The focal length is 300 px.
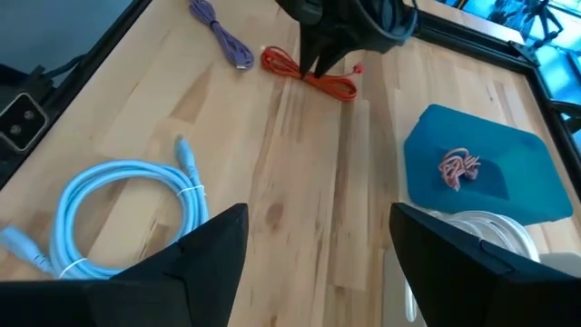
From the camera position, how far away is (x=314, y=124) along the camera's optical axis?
1.311ft

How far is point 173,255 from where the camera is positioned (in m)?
0.067

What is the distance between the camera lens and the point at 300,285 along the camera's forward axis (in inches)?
11.32

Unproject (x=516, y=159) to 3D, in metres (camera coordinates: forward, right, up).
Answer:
(0.422, 0.320, 0.007)

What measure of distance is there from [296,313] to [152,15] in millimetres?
440

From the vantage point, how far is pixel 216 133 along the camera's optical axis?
1.155 feet

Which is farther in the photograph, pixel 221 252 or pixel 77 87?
pixel 77 87

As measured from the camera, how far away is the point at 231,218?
0.295 ft

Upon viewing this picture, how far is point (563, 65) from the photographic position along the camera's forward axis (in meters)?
2.687

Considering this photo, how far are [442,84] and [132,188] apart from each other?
51.7 cm

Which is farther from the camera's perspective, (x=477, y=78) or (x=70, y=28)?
(x=477, y=78)

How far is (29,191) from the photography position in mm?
268

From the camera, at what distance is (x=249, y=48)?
44.1 centimetres

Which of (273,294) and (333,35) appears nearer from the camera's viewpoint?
(273,294)

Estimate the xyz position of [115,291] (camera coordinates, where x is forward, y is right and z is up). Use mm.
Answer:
(39, -24, -17)

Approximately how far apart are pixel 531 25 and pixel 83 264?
12.082 ft

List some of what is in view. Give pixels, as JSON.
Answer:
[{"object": "pink cable", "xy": [458, 168]}]

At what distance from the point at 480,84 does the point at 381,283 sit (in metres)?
0.460
